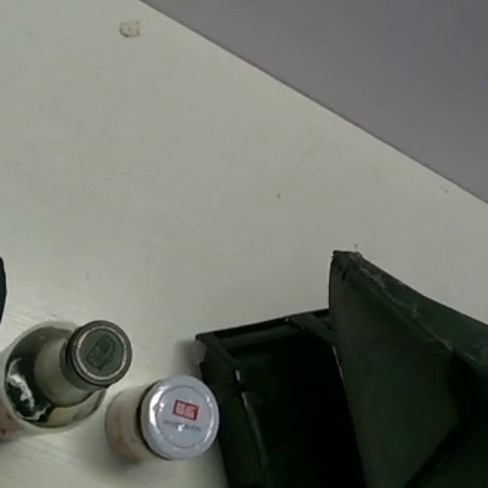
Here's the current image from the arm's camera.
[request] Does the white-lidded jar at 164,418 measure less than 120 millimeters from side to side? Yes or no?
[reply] Yes.
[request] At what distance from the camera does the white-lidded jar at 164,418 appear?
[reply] The picture puts the white-lidded jar at 164,418 at a depth of 437 millimeters.
